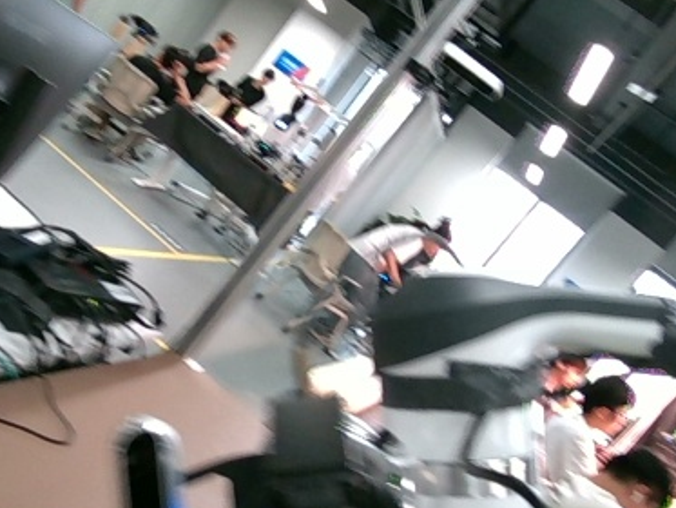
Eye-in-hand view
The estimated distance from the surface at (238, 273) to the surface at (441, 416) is 889 millimeters.
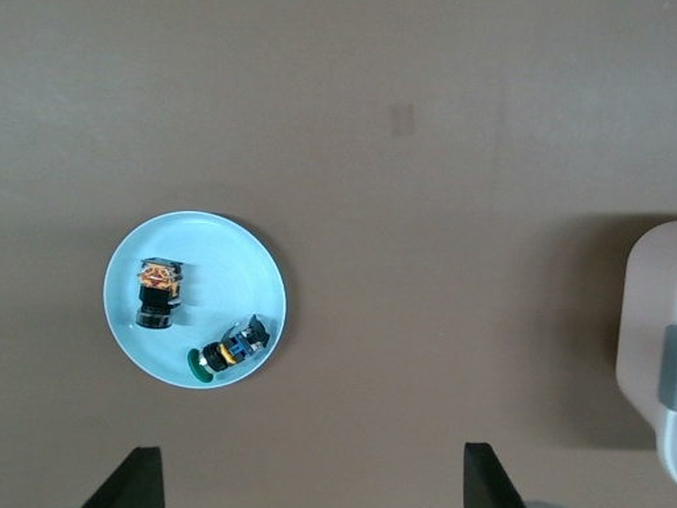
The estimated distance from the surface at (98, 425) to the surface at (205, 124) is 351 millimeters.
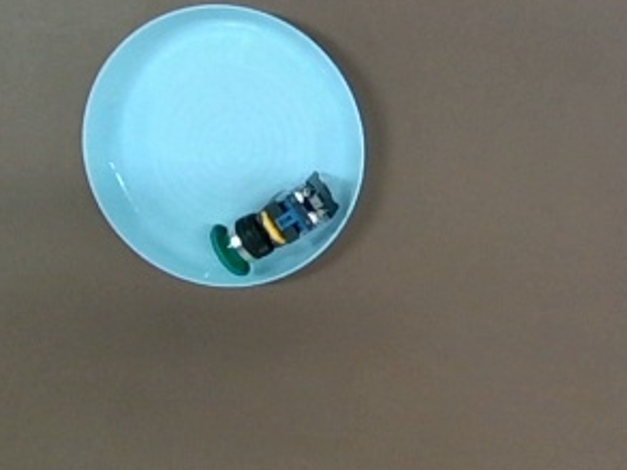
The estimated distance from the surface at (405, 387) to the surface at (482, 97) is 210 millimeters.
